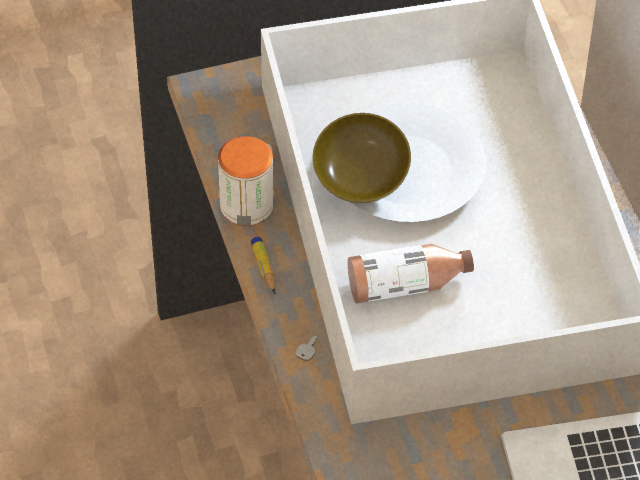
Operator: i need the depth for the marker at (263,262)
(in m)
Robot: 3.02 metres
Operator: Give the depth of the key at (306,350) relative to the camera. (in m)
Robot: 2.94 metres
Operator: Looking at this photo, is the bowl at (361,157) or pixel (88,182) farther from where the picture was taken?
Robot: pixel (88,182)
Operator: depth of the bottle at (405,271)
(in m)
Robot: 2.95 metres
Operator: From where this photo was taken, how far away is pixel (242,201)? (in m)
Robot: 3.03 metres
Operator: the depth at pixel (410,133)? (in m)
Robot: 3.17 metres
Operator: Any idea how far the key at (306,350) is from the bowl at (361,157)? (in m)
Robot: 0.32 metres
